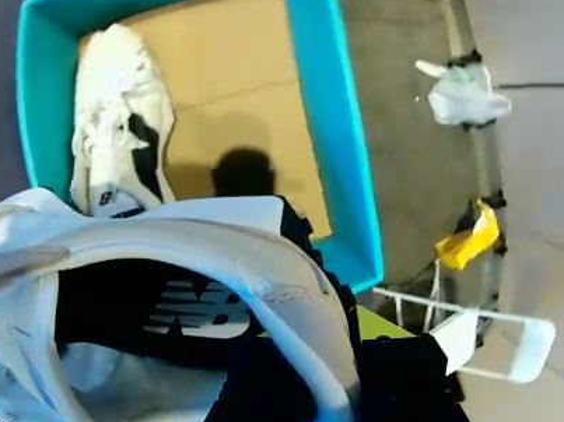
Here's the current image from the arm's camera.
Looking at this photo, what's the depth of the spot at pixel <486, 46>? Answer in a sentence. The estimated depth of the spot at pixel <486, 46> from the camera is 3.3 feet.
What is the depth value of the spot at pixel <459, 224>? Answer in a sentence. The distance between the lens and the spot at pixel <459, 224> is 4.6 feet.
What's the distance from my viewpoint to the spot at pixel <413, 324>? Answer in a sentence. Judging by eye, the spot at pixel <413, 324> is 4.9 feet from the camera.
Estimate how far from the lens the spot at pixel <384, 161> is. Answer in a sentence. The spot at pixel <384, 161> sits 4.0 feet from the camera.
Find the distance between the spot at pixel <343, 4> and the camera. Answer in a sentence. The spot at pixel <343, 4> sits 3.3 feet from the camera.
Does the spot at pixel <504, 224> appear closer to the camera than the spot at pixel <297, 333> in this picture? True or false? False
